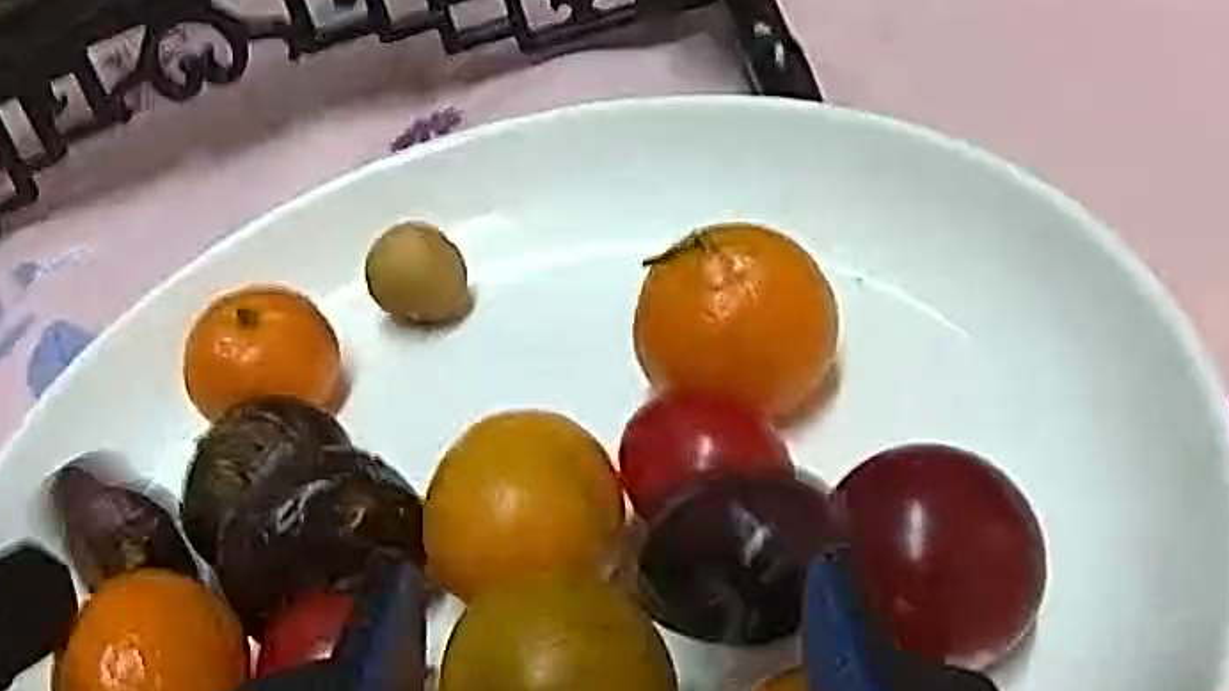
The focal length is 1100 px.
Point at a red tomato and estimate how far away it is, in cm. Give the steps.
Pixel: (682, 437)
Edges: (619, 469), (763, 419)
Size in the image = sqrt((763 - 619)**2 + (469 - 419)**2) = 152 px
Physical size ~ 2.7 cm
Depth = focal length * physical size / size in the image = 1100 * 2.7 / 152 = 19.5 cm
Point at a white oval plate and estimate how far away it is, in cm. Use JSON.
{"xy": [1007, 334], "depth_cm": 21.0}
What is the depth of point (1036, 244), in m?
0.210
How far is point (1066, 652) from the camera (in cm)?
15.9
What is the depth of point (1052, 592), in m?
0.170
